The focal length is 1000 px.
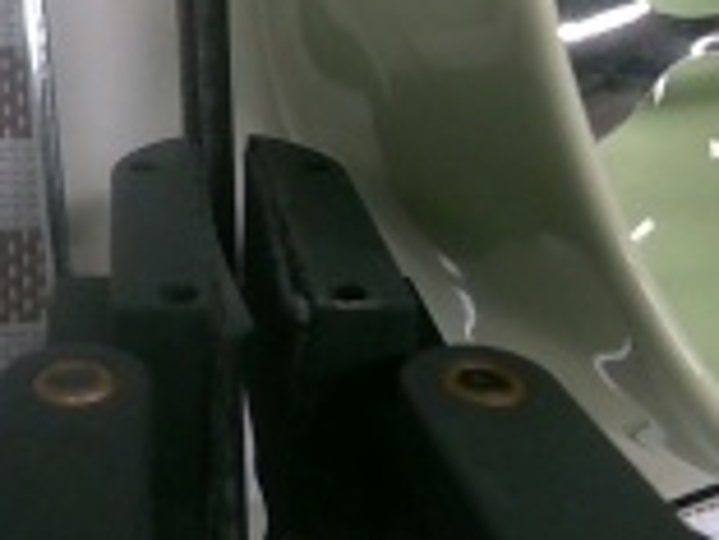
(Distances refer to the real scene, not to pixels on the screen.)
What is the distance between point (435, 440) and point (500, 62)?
0.092ft

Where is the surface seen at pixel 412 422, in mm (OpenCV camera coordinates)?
(3, 11, 75)

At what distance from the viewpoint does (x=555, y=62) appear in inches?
2.92

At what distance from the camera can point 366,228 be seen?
0.293 feet

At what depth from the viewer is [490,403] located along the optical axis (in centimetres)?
7.6

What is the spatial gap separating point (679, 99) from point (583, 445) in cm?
11.5

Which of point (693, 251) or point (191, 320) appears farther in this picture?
point (693, 251)

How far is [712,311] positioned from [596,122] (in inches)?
1.44

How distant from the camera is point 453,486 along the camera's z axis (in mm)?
68

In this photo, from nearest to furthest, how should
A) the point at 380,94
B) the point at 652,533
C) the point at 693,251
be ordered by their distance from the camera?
the point at 652,533, the point at 380,94, the point at 693,251

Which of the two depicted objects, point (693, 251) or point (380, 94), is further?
point (693, 251)

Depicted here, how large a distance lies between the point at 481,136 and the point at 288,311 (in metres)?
0.021

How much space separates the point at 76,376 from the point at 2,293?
51 mm

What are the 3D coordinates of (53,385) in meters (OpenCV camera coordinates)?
(-0.021, 0.008, 0.069)

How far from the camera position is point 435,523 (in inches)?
2.82

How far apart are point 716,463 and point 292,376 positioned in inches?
1.33

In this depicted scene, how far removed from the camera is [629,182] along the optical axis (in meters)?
0.171

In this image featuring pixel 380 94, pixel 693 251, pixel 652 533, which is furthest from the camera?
pixel 693 251

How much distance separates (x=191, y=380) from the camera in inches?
3.05

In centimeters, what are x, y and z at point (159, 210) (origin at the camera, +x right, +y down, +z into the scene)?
(-1.8, -0.5, 8.9)

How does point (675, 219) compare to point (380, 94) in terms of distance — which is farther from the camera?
point (675, 219)

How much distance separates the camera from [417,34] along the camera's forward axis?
0.086 m

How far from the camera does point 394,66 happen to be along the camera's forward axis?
0.092m
